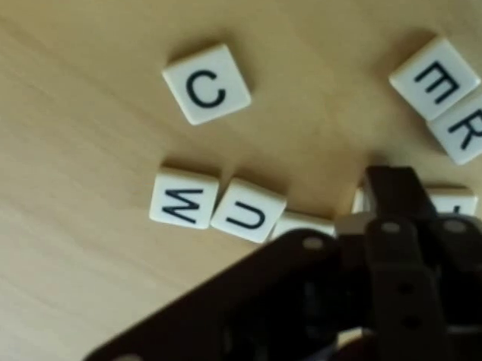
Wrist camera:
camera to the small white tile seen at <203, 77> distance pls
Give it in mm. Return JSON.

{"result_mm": 150}

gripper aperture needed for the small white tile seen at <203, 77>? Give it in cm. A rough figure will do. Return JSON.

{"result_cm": 2}

